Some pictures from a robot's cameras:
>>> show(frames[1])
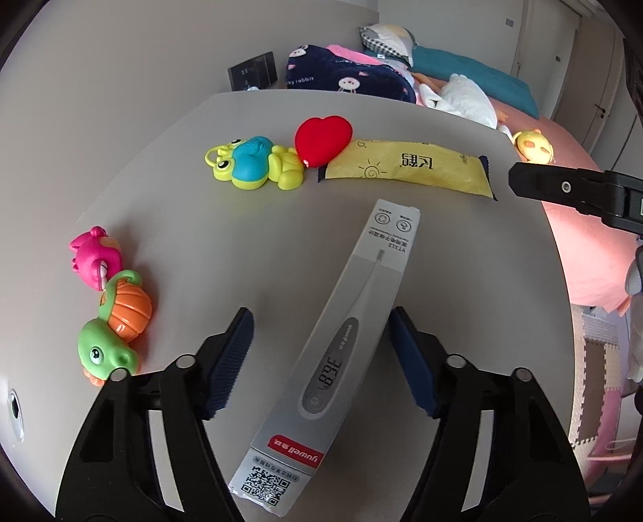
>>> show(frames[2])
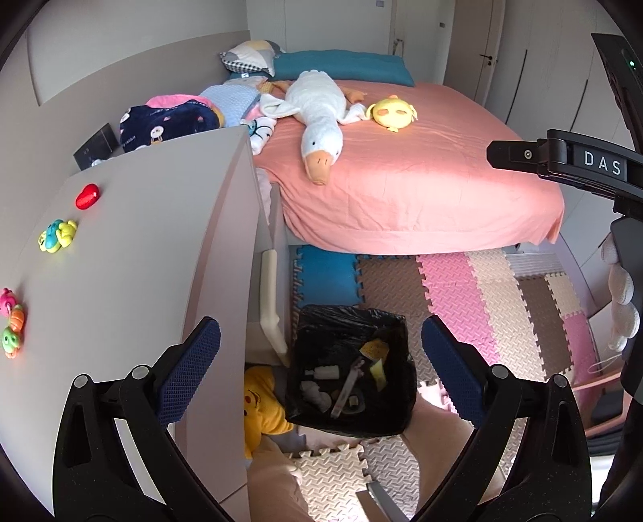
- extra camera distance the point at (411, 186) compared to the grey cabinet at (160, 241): 0.588 meters
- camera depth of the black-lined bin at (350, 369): 0.777 meters
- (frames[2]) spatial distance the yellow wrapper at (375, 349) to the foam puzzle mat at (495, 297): 0.650 meters
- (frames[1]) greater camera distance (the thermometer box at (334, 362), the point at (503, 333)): the point at (503, 333)
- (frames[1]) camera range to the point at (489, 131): 0.257 meters
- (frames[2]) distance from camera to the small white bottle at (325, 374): 0.767 meters
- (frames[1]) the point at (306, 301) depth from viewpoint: 0.131 meters
